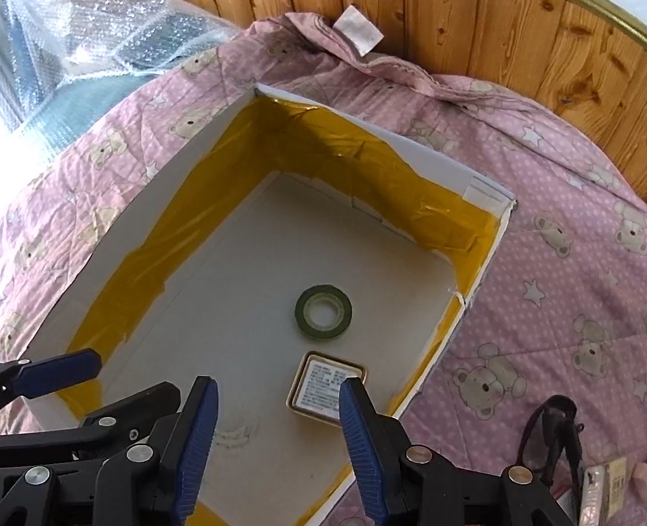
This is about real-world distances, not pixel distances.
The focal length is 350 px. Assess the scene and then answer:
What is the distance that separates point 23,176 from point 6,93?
0.384 metres

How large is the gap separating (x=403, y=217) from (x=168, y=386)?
0.241 metres

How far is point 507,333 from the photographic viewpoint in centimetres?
28.7

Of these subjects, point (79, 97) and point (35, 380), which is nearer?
point (35, 380)

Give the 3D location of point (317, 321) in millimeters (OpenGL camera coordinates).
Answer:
(-5, -49, -296)

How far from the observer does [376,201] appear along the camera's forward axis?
0.319 meters

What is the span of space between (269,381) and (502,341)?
0.688 ft

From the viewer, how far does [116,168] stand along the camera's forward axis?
396mm

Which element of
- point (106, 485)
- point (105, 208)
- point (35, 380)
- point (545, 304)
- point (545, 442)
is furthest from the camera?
point (105, 208)

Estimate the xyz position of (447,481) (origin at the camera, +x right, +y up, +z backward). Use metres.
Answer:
(0.030, -0.048, -0.066)

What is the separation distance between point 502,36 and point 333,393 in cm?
40.4

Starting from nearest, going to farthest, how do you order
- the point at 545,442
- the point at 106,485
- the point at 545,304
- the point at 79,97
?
1. the point at 106,485
2. the point at 545,442
3. the point at 545,304
4. the point at 79,97

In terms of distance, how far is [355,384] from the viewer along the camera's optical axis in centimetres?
11.1

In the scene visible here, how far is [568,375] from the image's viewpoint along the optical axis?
10.33 inches

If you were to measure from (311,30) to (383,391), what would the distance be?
0.448 m

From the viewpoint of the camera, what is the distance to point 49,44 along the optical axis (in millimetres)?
506

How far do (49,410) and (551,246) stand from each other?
469 millimetres

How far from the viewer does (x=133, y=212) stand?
8.97 inches

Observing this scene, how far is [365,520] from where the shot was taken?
8.83 inches

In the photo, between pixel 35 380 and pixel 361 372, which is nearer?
pixel 35 380

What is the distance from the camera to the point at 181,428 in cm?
8.1

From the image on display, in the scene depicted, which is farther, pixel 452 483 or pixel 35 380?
pixel 35 380

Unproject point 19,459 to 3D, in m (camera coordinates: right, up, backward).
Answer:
(-0.100, -0.065, -0.071)
